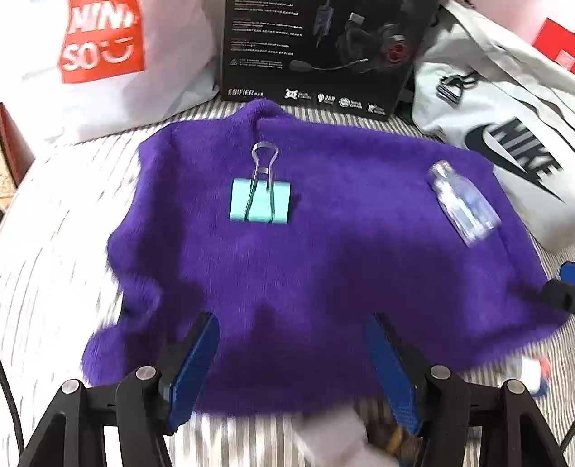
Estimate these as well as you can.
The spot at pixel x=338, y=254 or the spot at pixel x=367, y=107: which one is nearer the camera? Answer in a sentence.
The spot at pixel x=338, y=254 is closer.

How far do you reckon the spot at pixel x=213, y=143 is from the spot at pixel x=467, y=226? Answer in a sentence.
The distance is about 22.4 cm.

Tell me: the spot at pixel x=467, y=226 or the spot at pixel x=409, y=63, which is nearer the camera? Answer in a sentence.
Pretty sure it's the spot at pixel x=467, y=226.

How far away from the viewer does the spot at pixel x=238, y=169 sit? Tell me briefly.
21.6 cm, roughly.

